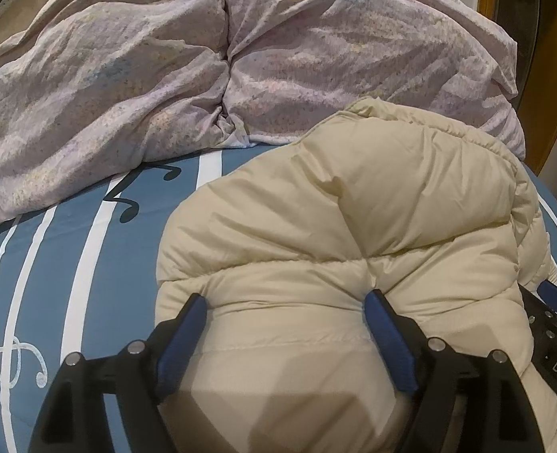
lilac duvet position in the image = (127,73)
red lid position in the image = no red lid in this image
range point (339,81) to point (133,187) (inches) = 10
